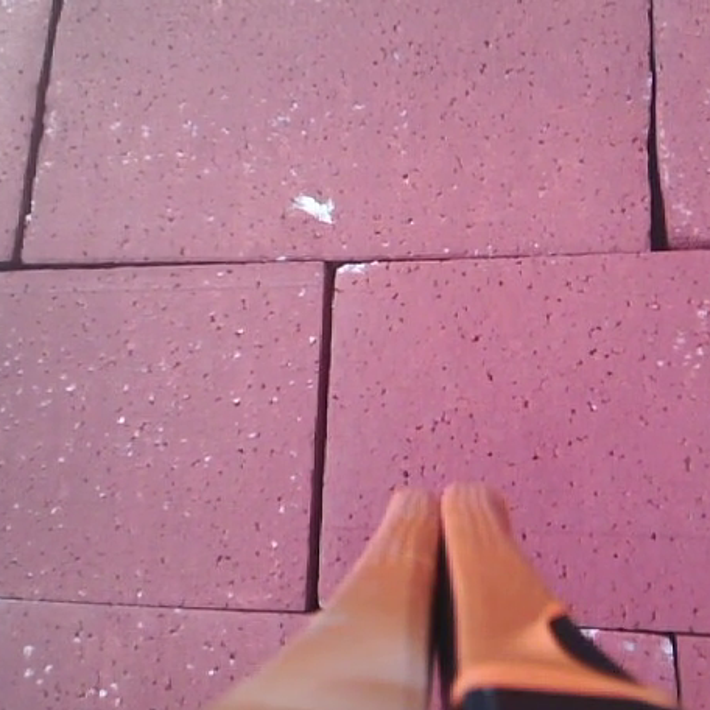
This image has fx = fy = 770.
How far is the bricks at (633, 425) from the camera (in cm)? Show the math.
True span ≈ 11.6 cm
Edges: (633, 256), (633, 626)
Apparent span = 626 - 256 = 370 px
Distance = focal length × true span / apparent span = 770 × 11.6 / 370 = 24.1 cm
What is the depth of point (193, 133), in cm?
29.6
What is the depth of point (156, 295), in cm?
28.4
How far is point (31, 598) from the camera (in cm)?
26.8
